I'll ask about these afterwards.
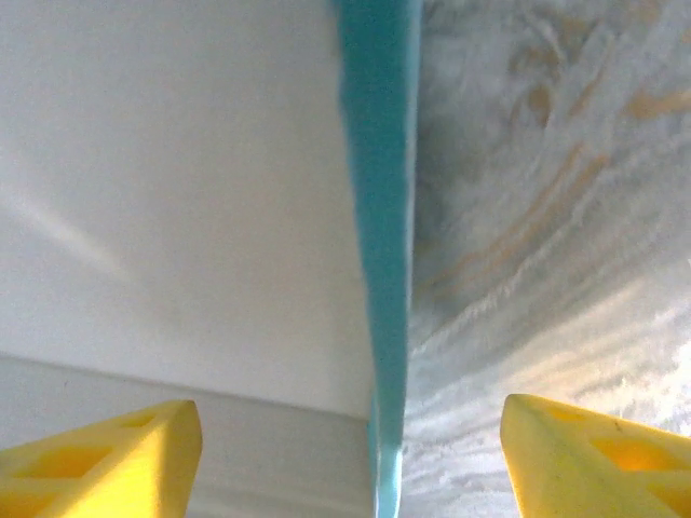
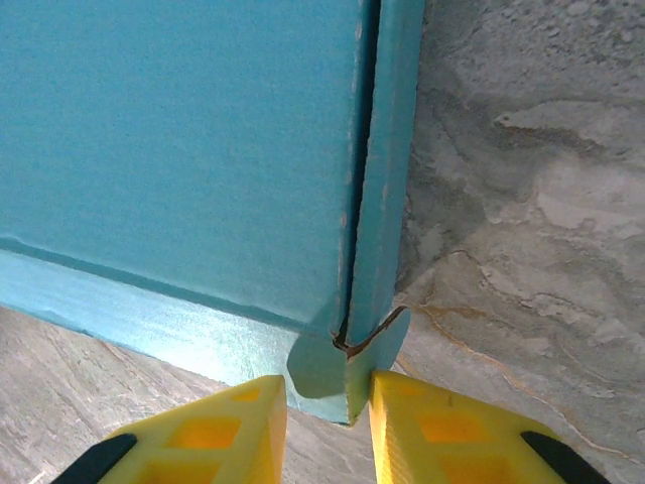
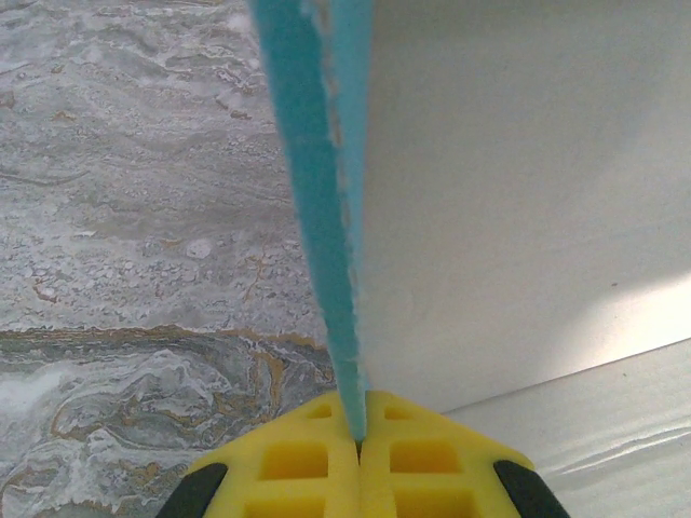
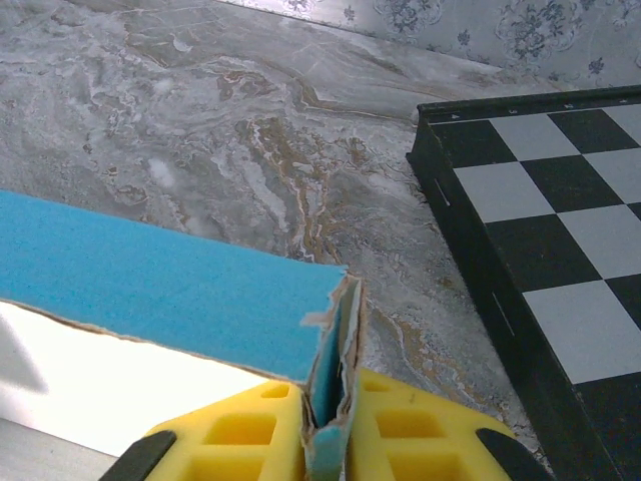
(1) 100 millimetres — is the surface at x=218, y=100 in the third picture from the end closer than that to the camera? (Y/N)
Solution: Y
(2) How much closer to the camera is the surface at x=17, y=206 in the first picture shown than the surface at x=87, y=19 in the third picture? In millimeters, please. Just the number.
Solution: 188
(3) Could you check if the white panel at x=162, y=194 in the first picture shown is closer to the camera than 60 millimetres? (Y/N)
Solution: N
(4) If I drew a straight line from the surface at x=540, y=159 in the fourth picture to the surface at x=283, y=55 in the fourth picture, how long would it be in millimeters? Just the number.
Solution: 251
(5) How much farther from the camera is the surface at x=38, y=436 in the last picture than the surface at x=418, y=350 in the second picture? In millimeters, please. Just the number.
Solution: 55
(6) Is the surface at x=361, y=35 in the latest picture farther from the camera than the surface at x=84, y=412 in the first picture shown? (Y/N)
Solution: Y
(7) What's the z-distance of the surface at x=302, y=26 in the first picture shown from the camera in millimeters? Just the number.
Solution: 53
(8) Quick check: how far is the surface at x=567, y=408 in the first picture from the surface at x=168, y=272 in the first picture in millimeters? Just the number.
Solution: 89
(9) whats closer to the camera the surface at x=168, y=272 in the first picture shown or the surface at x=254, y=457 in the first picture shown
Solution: surface at x=168, y=272 in the first picture shown
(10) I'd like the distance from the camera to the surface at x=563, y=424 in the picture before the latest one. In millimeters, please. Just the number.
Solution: 132
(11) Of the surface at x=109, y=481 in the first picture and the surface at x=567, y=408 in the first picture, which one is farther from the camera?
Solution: surface at x=567, y=408 in the first picture
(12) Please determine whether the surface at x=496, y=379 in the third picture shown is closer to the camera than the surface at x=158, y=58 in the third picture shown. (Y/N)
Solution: Y
